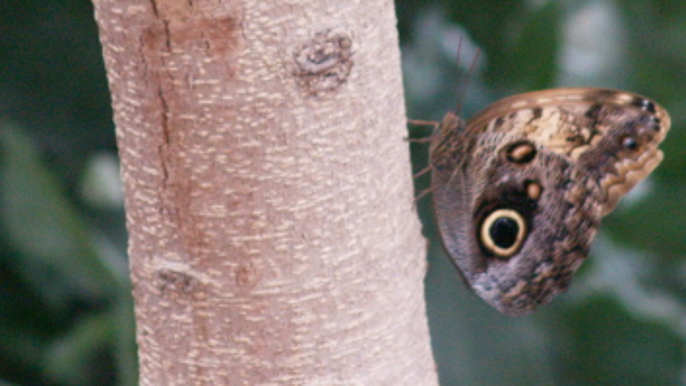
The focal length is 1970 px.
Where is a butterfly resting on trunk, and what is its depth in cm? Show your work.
Position in the image: (537, 185)
Endpoints: (454, 262), (638, 94)
Apparent span = sqrt((638 - 454)**2 + (262 - 94)**2) = 249 px
Real span ~ 6.4 cm
Distance = focal length * real span / apparent span = 1970 * 6.4 / 249 = 50.6 cm
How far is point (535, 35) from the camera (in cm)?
97.6
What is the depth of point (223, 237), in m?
0.457
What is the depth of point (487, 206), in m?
0.509
